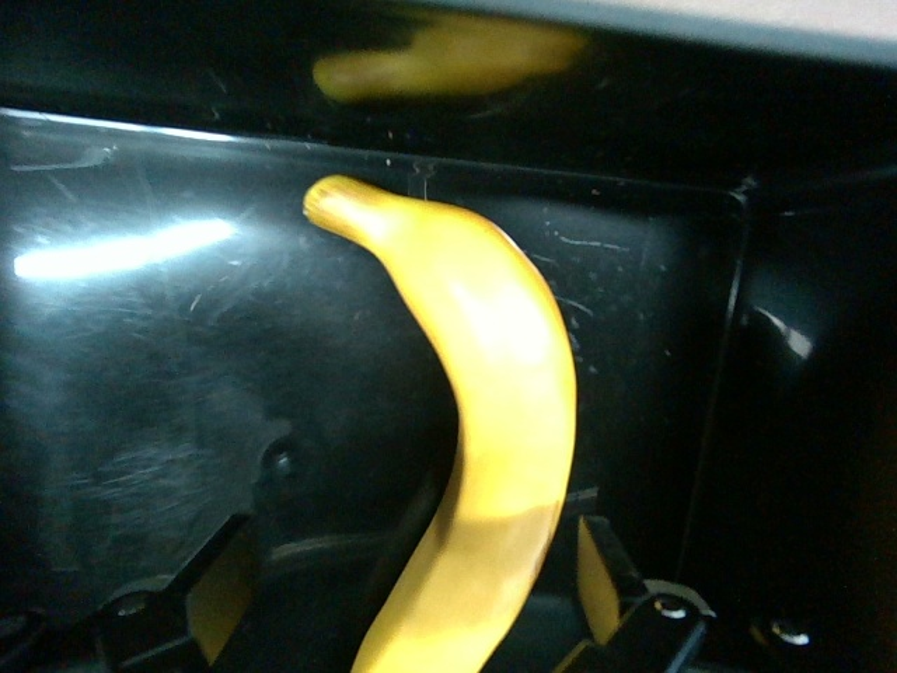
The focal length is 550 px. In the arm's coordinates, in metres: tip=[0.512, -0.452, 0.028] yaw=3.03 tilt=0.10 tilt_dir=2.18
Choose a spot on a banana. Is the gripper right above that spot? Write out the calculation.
Banana: at (484, 307)
Where the gripper would land: (418, 531)
Error right in the image ≈ 0.020 m
Error up in the image ≈ 0.074 m
Image right, in the arm's axes = (cos(yaw), sin(yaw)) = (cos(3.03), sin(3.03)) = (-0.994, 0.111)
Image up, in the arm's axes = (-sin(yaw), cos(yaw)) = (-0.111, -0.994)
Move = error right * image right + error up * image up = 0.020 * (-0.994, 0.111) + 0.074 * (-0.111, -0.994) = (-0.028, -0.071) m
Target = tip + move = (0.512, -0.452) + (-0.028, -0.071) = (0.484, -0.523) m
Length of the move = sqrt((-0.028)^2 + (-0.071)^2) = 0.076 m
Lined up (within 0.02 m)? 0.076 >= 0.02, so no
